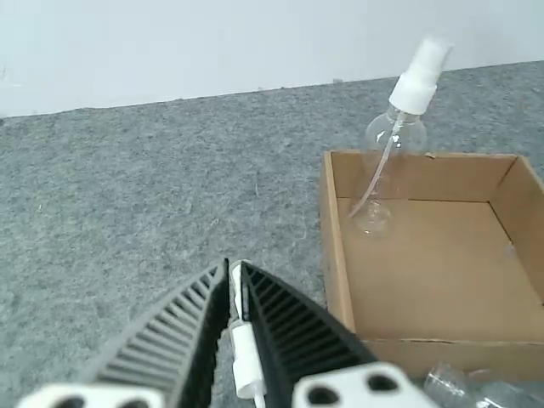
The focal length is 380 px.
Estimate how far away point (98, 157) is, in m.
0.42
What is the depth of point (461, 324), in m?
0.28
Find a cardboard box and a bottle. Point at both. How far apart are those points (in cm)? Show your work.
Cardboard box: pixel (446, 289), depth ≈ 29.8 cm
Bottle: pixel (382, 149), depth ≈ 30.8 cm
Gap in the image plane ≈ 12.0 cm
Depth gap = 30.8 − 29.8 = 1.0 cm
Straight-line distance = √(gap in the image plane² + depth gap²) = √(12.0² + 1.0²) = 12.0 cm
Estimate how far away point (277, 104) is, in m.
0.49
